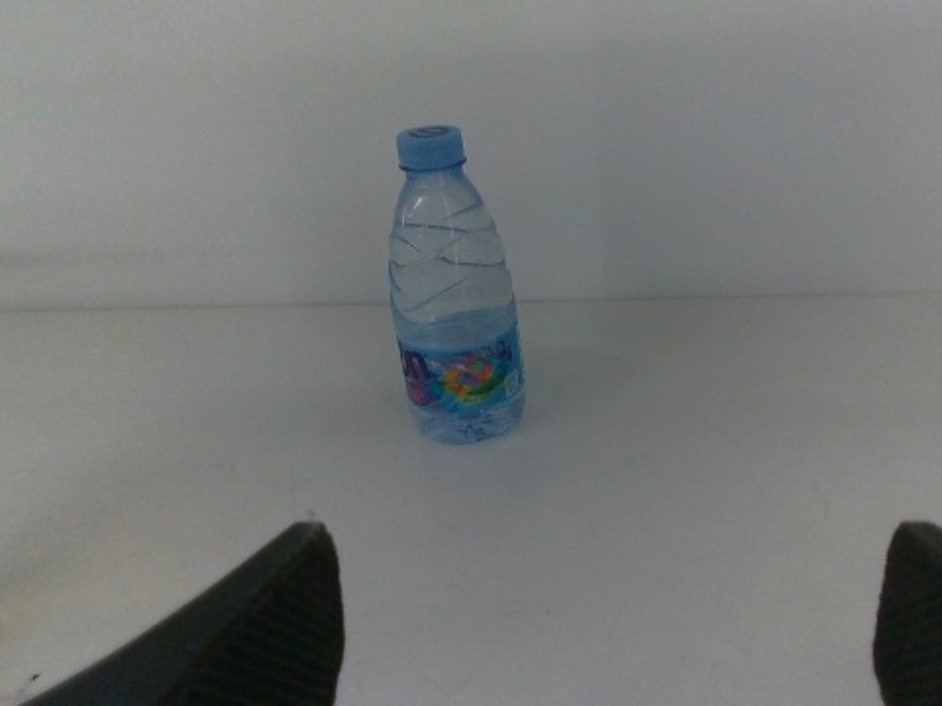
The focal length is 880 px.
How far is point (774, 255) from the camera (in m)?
0.63
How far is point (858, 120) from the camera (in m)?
0.58
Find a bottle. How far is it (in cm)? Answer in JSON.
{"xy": [456, 322], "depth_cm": 45.1}
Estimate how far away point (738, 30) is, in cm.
56.0
